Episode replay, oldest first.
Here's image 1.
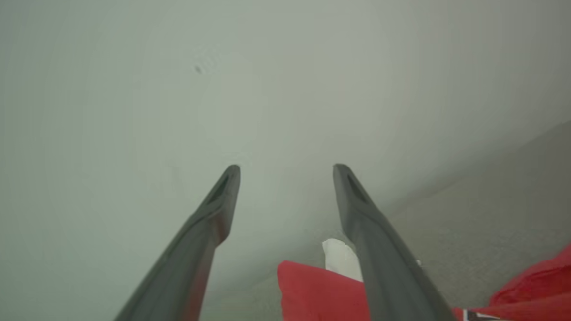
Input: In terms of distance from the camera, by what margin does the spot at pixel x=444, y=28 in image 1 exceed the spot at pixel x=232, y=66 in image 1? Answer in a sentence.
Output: How much farther the spot at pixel x=444, y=28 in image 1 is than the spot at pixel x=232, y=66 in image 1 from the camera: 6 cm.
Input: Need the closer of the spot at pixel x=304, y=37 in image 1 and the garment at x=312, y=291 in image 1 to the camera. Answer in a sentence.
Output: In the depth comparison of the spot at pixel x=304, y=37 in image 1 and the garment at x=312, y=291 in image 1, the closer one is the garment at x=312, y=291 in image 1.
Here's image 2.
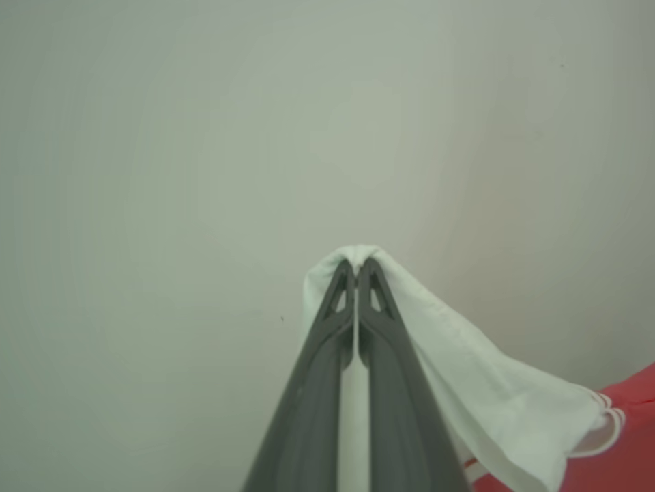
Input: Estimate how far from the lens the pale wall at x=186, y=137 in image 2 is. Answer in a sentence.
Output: From where the picture was taken, the pale wall at x=186, y=137 in image 2 is about 43 cm away.
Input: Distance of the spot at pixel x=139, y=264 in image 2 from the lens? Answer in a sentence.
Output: The camera sees the spot at pixel x=139, y=264 in image 2 at a depth of 44 cm.
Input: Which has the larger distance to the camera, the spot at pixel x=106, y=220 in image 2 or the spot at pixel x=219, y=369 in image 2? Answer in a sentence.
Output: Out of the spot at pixel x=106, y=220 in image 2 and the spot at pixel x=219, y=369 in image 2, the one further from the camera is the spot at pixel x=219, y=369 in image 2.
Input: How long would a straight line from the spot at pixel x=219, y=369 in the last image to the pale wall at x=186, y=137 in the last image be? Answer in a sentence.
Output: The estimated distance from the pale wall at x=186, y=137 in the last image to the spot at pixel x=219, y=369 in the last image is 33 cm.
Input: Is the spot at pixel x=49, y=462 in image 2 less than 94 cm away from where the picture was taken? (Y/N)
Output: Y
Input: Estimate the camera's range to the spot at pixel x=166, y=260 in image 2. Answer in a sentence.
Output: The range from the camera to the spot at pixel x=166, y=260 in image 2 is 45 cm.
